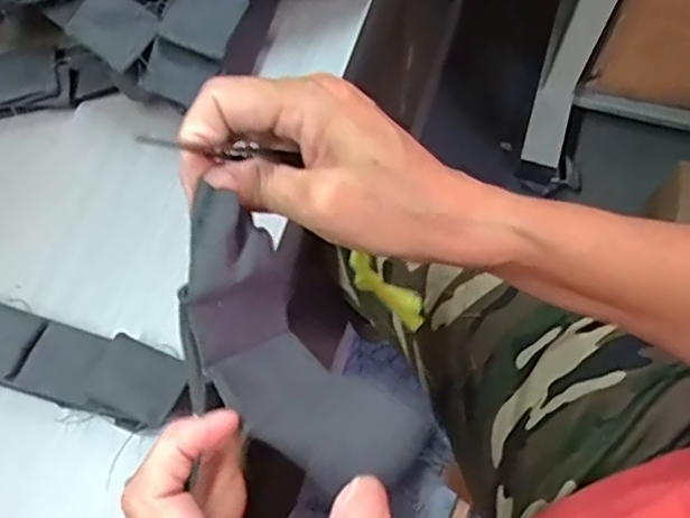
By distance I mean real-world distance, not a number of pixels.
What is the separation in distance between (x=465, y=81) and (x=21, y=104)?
0.882 m

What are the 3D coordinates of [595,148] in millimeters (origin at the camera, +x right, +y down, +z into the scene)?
(449, -198, 1240)

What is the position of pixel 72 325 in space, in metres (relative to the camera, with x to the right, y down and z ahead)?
(-0.177, 0.043, 0.450)

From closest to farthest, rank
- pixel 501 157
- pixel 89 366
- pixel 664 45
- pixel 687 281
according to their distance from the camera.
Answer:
pixel 687 281 → pixel 89 366 → pixel 664 45 → pixel 501 157

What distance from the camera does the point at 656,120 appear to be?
1.146 m

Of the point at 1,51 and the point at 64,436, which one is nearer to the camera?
the point at 64,436

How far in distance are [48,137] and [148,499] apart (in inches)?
13.97

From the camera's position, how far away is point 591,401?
1.438 ft

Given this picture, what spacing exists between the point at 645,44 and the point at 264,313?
100.3 centimetres

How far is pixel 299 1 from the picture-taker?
20.54 inches

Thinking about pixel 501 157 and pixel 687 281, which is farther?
pixel 501 157

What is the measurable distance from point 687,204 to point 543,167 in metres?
0.214

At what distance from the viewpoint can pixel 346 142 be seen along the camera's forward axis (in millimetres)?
257

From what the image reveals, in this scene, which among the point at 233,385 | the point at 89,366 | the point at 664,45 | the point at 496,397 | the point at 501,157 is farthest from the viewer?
the point at 501,157

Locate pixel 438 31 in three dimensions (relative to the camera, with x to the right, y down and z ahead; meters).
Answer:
(0.144, -0.349, 1.066)

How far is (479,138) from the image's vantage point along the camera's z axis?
4.106 feet

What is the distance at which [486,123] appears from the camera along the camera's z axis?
1237mm

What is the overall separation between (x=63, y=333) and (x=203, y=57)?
0.198 meters

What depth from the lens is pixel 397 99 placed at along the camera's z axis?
1072mm

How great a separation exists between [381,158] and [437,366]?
0.273 metres

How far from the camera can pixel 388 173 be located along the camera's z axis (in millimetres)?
256
